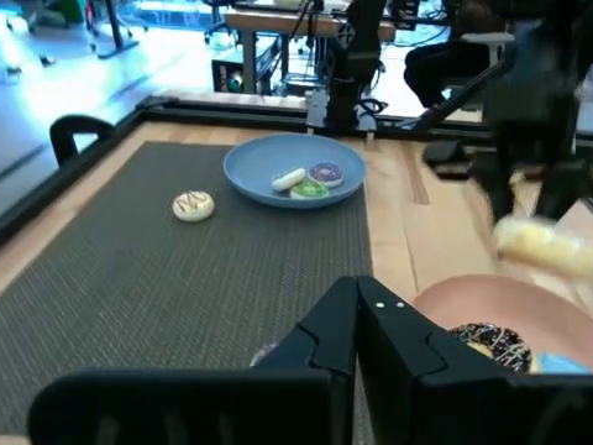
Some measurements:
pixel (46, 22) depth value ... 529.0 centimeters
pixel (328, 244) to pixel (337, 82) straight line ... 34.2 centimeters
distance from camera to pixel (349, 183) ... 56.6 centimeters
